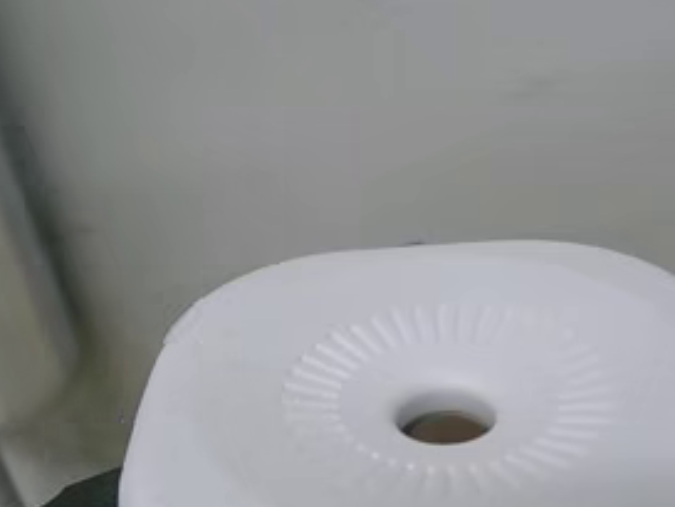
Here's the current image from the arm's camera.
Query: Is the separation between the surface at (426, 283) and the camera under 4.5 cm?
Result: no
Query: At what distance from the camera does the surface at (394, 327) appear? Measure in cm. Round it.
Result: Relative to the camera, the surface at (394, 327) sits at a depth of 9 cm.
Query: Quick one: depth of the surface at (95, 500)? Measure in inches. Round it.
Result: Along the camera's viewing axis, the surface at (95, 500) is 3 in out.
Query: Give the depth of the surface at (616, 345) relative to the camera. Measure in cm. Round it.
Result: The distance between the lens and the surface at (616, 345) is 9 cm.
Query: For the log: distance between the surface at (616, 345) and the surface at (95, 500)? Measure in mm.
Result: The 3D distance between the surface at (616, 345) and the surface at (95, 500) comes to 48 mm.
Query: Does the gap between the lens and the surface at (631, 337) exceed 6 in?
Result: no
